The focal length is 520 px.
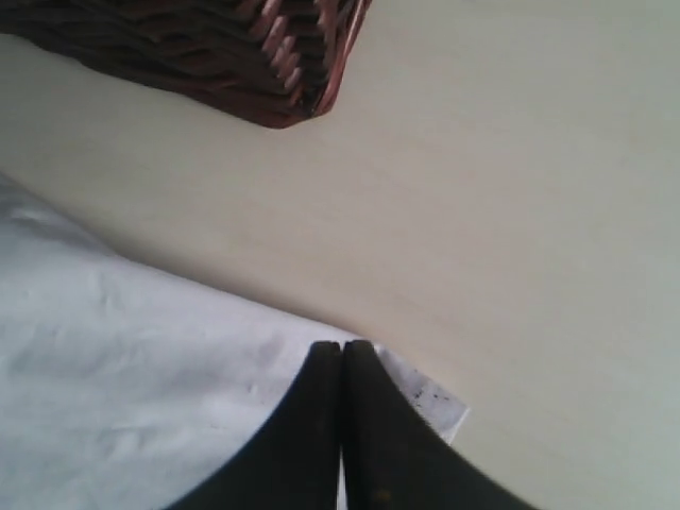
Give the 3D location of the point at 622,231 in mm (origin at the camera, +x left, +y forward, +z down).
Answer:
(-133, 248, -1)

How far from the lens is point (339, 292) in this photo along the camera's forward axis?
0.26 meters

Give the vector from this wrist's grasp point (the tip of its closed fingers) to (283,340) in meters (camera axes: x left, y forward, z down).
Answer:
(0.027, 0.123, 0.017)

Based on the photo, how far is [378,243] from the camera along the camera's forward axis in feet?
0.84

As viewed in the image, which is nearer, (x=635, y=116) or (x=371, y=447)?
(x=371, y=447)

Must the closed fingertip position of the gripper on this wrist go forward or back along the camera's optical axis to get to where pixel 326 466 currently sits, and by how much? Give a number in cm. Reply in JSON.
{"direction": "back", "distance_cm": 5.0}

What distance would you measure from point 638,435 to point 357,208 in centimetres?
16.9

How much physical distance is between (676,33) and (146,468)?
31.5 cm

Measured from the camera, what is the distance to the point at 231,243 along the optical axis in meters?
0.26

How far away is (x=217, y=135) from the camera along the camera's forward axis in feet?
0.85

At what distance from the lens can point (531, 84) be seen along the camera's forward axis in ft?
0.82

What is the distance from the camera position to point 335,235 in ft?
0.84

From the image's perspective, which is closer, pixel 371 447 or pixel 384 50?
pixel 371 447

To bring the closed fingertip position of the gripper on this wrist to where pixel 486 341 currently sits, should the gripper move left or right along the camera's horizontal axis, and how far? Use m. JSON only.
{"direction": "right", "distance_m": 0.069}

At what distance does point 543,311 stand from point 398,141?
10.7 cm

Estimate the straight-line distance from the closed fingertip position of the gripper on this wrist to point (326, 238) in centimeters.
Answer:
14.1

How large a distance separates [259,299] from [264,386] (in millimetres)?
42

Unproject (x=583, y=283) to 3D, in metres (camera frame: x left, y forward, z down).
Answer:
(-0.116, 0.249, 0.024)

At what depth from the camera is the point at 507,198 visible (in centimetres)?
25.2

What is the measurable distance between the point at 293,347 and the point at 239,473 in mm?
177

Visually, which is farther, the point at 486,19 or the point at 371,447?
the point at 486,19

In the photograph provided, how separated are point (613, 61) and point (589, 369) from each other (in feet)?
0.48

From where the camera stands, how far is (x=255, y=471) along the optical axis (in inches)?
2.71

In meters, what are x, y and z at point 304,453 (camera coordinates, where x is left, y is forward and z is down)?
(0.005, 0.073, 0.031)

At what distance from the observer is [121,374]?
23.7 cm
